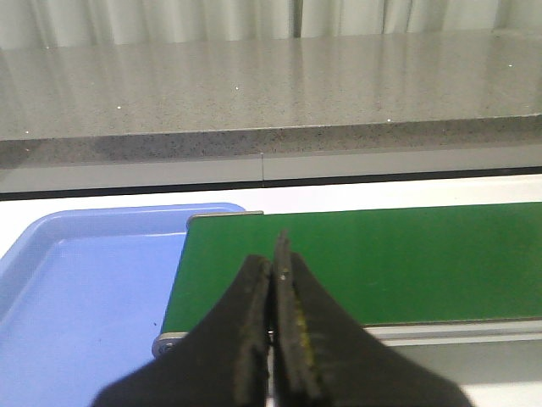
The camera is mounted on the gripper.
- Estimate how far from the lens pixel (x=191, y=283) is. Use a full sentence.
- The distance from the camera to pixel (x=191, y=283) is 35.1 cm.
- How far from the camera would you say pixel (x=523, y=248) is? Use a full sentence.
- Pixel (x=523, y=248) has a depth from the camera of 36.9 cm.
- Can you tell me which is farther away, pixel (x=285, y=347) or pixel (x=450, y=253)? Use a full sentence.
- Of pixel (x=285, y=347) and pixel (x=450, y=253), the more distant from the viewpoint is pixel (x=450, y=253).
- Give me the direct distance from pixel (x=508, y=242) to pixel (x=450, y=253). Use a full sentence.
- Pixel (x=450, y=253) lies at a distance from pixel (x=508, y=242) of about 5.7 cm.
- Can you tell how far pixel (x=159, y=109) is from the camera? Use a full sentence.
- The camera depth at pixel (x=159, y=109) is 64.4 cm.
- How far does pixel (x=75, y=155) sit from pixel (x=523, y=248)? Use a full sentence.
- Pixel (x=523, y=248) and pixel (x=75, y=155) sit about 54.4 cm from each other.
- Would you say pixel (x=508, y=242) or pixel (x=75, y=155) is farther from the camera? Use a full sentence.
- Of pixel (x=508, y=242) and pixel (x=75, y=155), the camera is farther from pixel (x=75, y=155).
